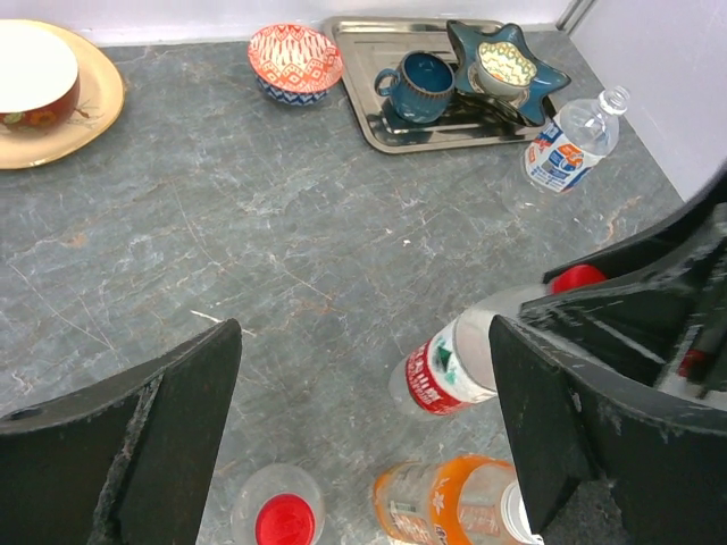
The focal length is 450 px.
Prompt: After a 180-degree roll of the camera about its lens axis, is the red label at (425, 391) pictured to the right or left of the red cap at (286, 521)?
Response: Left

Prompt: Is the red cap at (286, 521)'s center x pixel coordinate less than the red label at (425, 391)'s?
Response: Yes

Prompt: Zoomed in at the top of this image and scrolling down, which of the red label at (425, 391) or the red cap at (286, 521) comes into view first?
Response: The red label

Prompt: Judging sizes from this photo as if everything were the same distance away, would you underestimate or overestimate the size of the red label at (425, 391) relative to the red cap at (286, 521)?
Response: Underestimate

